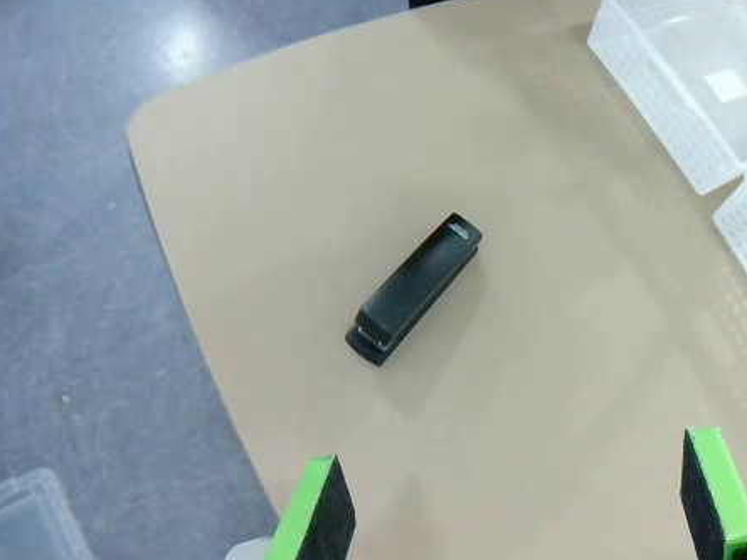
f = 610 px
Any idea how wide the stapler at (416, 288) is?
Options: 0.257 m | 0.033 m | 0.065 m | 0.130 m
0.033 m
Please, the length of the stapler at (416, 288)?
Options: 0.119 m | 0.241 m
0.119 m
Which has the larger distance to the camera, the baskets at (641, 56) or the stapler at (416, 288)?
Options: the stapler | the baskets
the baskets
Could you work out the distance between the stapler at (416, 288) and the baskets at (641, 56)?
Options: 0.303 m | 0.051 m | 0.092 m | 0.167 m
0.303 m
